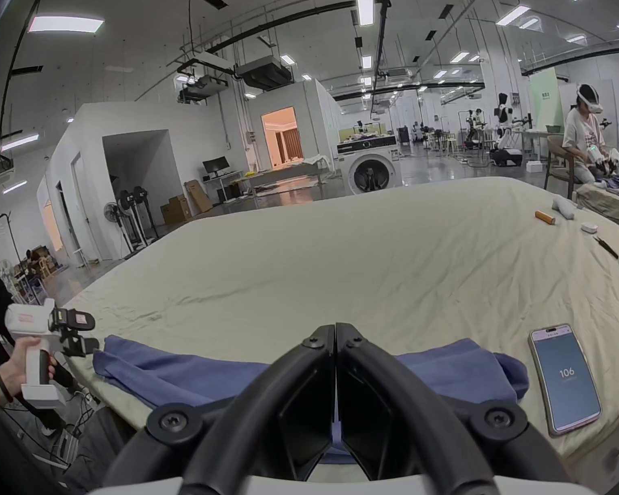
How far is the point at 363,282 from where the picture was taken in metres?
0.444

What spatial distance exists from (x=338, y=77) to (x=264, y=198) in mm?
6028

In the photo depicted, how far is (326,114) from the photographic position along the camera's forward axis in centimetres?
661.6

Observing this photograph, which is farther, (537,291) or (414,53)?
(414,53)

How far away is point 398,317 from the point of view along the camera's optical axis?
0.332 meters

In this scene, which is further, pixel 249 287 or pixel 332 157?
pixel 332 157

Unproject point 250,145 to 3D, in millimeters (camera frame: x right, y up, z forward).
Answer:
(-1942, 3177, 6736)

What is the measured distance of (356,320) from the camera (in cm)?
35.6

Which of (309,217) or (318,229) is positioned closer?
(318,229)

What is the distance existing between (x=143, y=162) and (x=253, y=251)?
6653mm

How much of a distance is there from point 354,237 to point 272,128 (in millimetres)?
7544

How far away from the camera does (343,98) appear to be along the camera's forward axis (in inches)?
279.86

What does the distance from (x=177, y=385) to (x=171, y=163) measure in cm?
617.8

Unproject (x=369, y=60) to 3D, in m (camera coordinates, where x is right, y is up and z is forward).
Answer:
(1.739, 5.948, 5.537)

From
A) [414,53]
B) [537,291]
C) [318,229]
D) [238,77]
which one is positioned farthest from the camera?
[414,53]

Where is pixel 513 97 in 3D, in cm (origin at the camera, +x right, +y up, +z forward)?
(563.9, 414.9, 370.6)

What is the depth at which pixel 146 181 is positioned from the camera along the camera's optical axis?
530.4cm

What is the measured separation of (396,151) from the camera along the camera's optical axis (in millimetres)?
1943

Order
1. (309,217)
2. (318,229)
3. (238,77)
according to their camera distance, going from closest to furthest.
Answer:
(318,229) < (309,217) < (238,77)

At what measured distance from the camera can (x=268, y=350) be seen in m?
0.343

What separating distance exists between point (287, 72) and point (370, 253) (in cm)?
726.7

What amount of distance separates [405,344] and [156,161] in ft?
22.174

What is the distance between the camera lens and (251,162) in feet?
22.220
